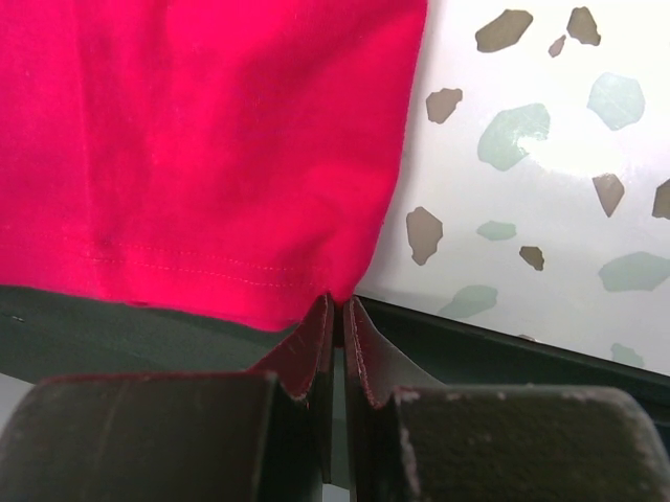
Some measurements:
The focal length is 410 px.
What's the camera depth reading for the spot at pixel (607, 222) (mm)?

121 mm

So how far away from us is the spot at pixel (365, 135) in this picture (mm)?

121 mm

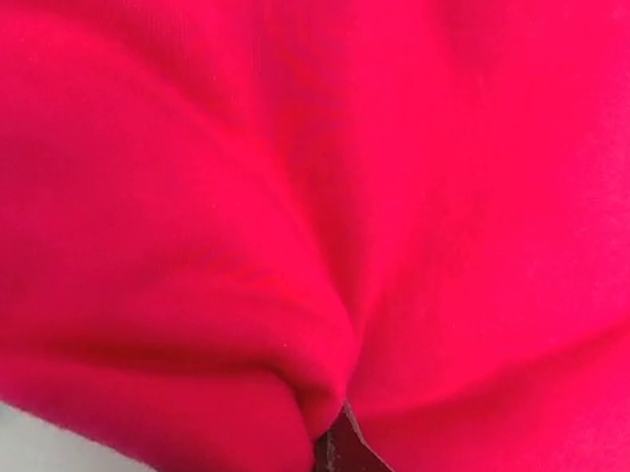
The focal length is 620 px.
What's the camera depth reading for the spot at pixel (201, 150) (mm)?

125 mm

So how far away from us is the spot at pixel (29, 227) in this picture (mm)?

107 mm

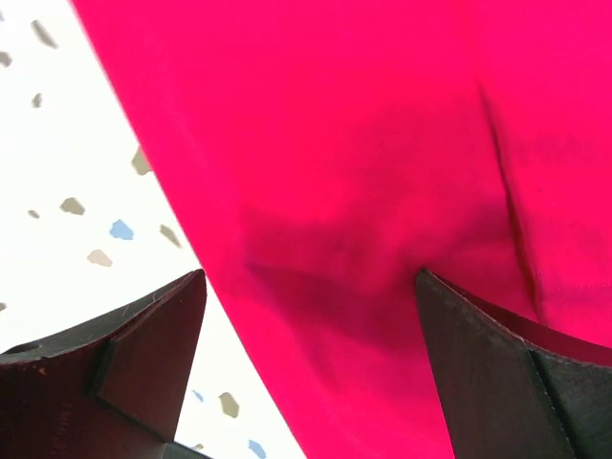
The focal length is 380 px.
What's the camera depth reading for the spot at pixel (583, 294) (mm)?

127 mm

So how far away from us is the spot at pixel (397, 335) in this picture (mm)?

157 mm

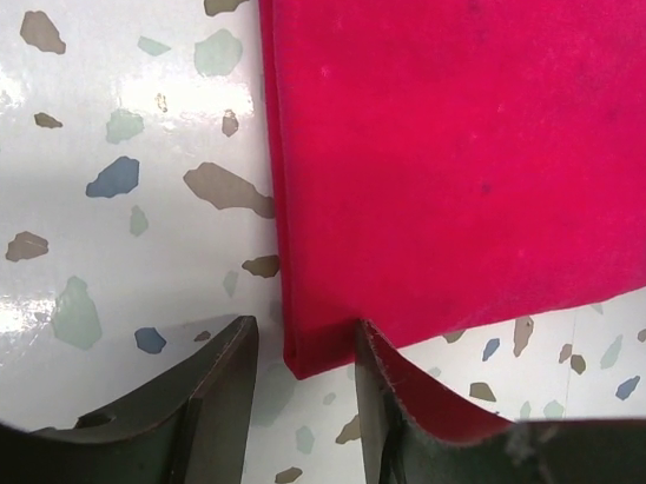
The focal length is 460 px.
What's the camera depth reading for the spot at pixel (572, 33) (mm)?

162 mm

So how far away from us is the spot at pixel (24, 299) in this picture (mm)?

125 mm

